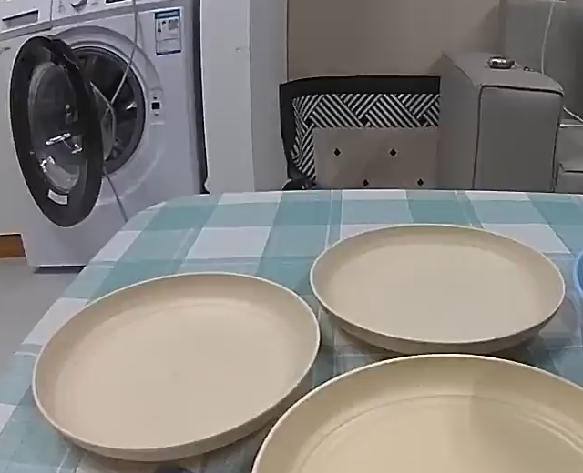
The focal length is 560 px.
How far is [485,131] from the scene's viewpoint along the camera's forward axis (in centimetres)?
109.0

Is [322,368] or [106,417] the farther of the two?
[322,368]

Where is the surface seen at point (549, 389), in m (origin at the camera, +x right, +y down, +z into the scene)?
(0.146, 0.087, 0.286)

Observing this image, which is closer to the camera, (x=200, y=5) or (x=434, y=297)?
(x=434, y=297)

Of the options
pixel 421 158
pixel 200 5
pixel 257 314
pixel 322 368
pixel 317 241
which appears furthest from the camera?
pixel 421 158

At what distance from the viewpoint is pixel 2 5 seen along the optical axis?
52.36 inches

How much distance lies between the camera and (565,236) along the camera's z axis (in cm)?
53.8

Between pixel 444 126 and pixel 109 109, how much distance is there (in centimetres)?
96.6

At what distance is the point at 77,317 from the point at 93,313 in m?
0.015

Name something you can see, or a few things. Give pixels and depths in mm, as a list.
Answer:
- washing machine (116, 111): 1409 mm

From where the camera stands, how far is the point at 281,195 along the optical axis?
700 mm

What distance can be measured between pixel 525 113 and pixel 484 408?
2.970 ft

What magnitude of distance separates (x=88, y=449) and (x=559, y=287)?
34.8 centimetres

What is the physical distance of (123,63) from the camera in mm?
1358

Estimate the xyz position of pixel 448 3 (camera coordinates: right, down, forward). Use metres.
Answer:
(0.477, -0.791, 1.699)

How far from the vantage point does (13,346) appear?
4.264 feet

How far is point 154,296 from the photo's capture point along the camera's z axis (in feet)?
1.480

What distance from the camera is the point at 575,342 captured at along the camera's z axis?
366mm
